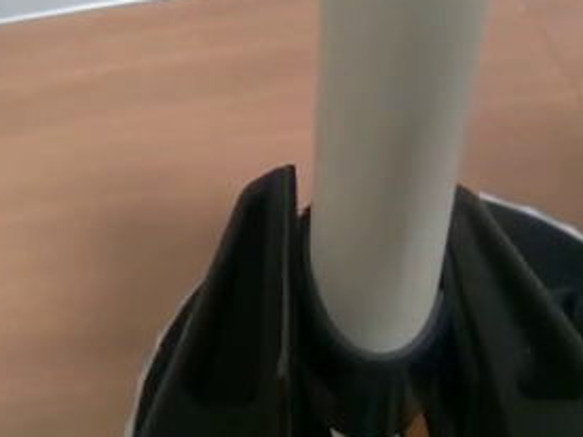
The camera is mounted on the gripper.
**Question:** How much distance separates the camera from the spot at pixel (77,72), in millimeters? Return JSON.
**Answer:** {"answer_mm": 549}

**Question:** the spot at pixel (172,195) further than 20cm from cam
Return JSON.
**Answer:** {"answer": true}

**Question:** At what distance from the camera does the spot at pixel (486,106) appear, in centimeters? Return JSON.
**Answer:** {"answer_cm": 49.6}

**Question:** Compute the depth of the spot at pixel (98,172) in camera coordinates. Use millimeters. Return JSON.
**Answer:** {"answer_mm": 479}

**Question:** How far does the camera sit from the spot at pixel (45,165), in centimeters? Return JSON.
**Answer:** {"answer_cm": 48.6}

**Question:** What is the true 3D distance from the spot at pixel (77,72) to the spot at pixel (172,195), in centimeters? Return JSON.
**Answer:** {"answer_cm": 16.2}

